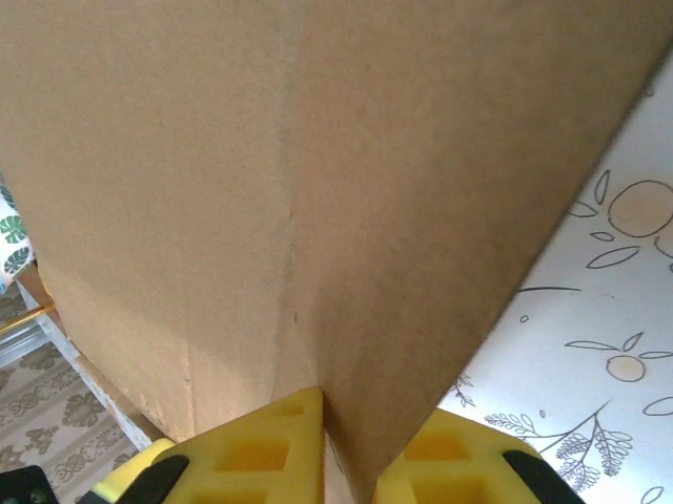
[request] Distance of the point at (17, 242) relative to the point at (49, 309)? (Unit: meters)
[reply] Around 0.122 m.
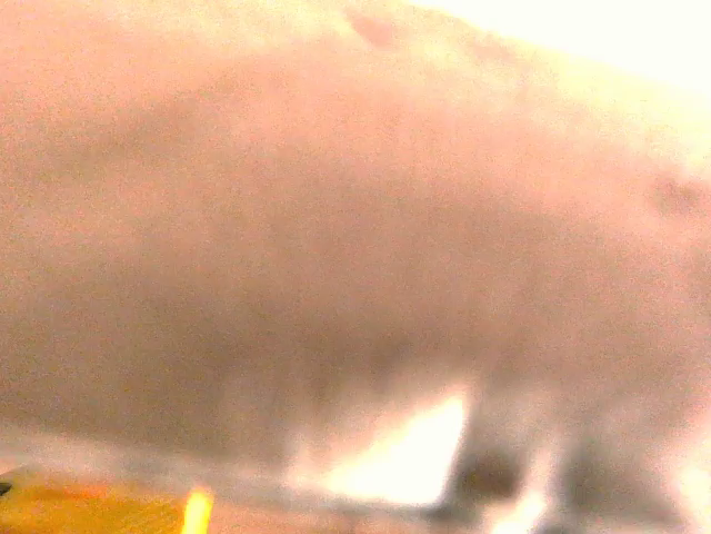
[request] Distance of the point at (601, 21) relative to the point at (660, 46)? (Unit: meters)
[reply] Around 0.017 m.
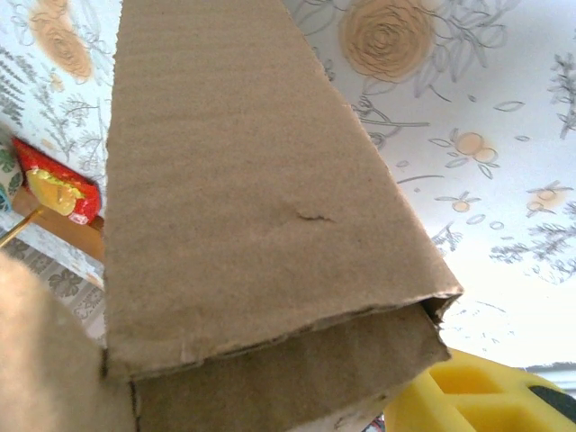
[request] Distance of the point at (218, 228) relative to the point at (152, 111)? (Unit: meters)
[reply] Around 0.034 m.
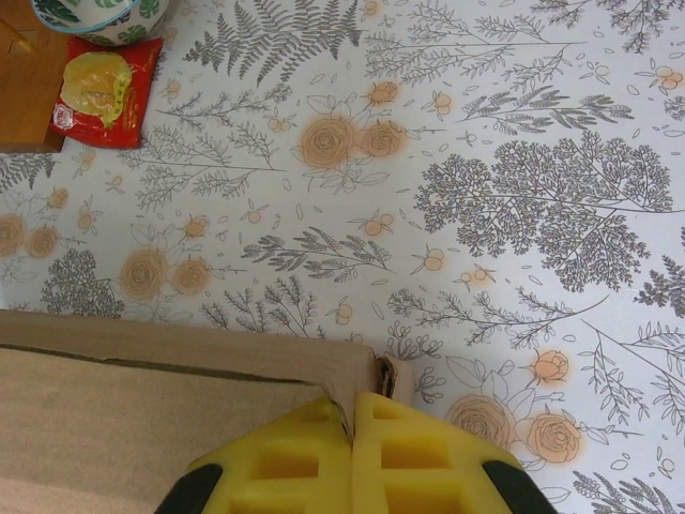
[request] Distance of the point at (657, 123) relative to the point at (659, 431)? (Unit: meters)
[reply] Around 0.188 m.
